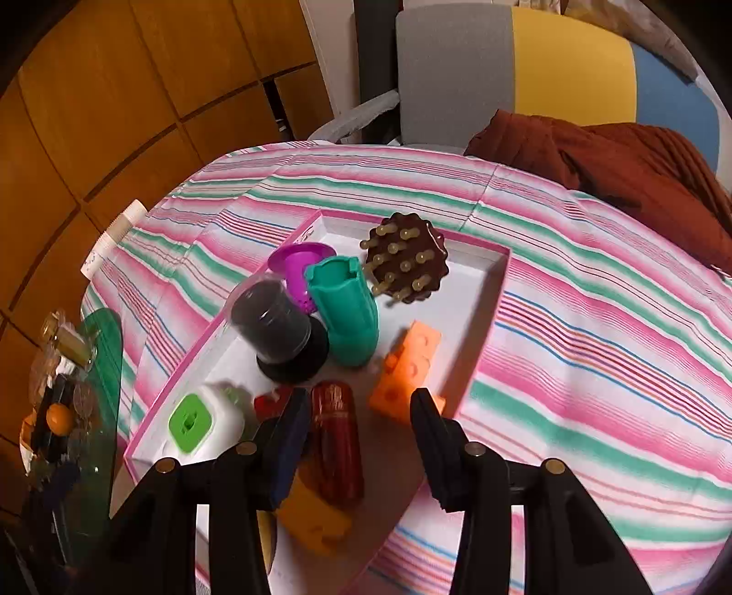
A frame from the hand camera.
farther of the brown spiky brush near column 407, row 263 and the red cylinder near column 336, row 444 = The brown spiky brush
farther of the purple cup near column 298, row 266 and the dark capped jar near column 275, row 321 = The purple cup
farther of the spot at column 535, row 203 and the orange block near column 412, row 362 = The spot at column 535, row 203
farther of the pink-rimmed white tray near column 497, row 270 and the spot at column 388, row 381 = The pink-rimmed white tray near column 497, row 270
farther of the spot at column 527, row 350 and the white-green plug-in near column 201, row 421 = The spot at column 527, row 350
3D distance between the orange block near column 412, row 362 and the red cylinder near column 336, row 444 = 0.06 metres
